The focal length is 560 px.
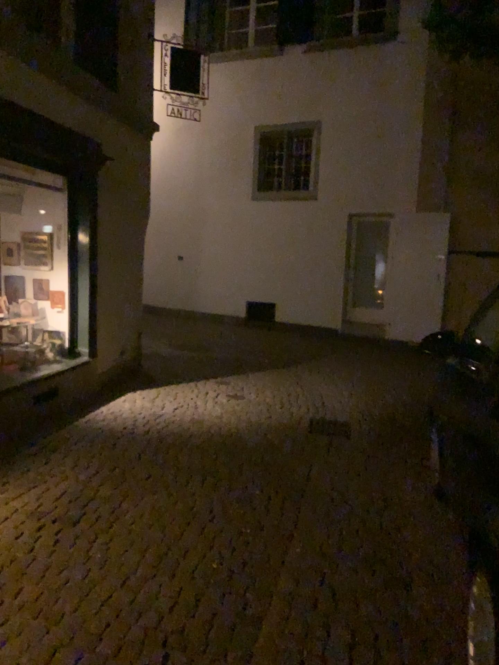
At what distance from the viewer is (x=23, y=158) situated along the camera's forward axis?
4.14 meters

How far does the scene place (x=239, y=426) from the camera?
16.1 feet

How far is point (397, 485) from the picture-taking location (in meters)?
3.76

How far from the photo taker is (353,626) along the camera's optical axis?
7.57 ft

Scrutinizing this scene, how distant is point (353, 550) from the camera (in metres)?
2.90

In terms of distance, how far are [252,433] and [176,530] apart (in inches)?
70.4

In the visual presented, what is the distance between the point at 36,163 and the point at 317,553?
3.45 metres

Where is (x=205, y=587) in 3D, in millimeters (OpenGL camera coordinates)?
(-196, -1188, -2523)

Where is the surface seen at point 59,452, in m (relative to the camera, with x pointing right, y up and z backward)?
(-1.34, -0.90, -3.95)

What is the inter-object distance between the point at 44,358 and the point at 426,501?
132 inches

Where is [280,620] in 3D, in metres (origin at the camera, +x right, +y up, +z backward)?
(0.13, -1.24, -2.33)

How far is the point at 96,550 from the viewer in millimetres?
2742

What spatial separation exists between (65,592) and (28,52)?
3.77 m

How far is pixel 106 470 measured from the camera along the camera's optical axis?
371cm

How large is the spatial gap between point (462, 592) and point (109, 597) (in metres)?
1.57

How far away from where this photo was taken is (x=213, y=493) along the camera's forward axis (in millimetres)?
3512

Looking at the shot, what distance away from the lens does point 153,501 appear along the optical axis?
332cm
